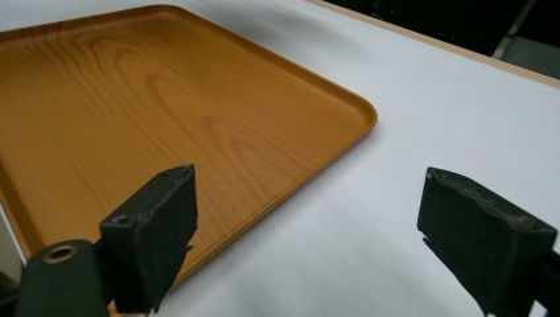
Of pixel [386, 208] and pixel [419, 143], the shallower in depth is pixel [386, 208].
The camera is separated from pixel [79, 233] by 0.170 meters.
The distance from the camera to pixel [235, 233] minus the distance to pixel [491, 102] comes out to -0.144 meters.
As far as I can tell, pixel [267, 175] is 0.212 meters from the camera.
